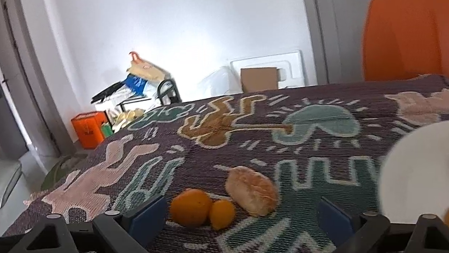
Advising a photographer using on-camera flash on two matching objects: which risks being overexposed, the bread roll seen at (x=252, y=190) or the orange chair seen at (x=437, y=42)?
the bread roll

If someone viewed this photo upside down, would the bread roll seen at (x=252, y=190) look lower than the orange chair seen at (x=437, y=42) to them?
no

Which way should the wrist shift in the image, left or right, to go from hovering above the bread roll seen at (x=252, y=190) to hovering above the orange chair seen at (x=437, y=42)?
right

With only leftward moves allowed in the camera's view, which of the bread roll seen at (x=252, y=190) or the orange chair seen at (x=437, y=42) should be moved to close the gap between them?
the orange chair

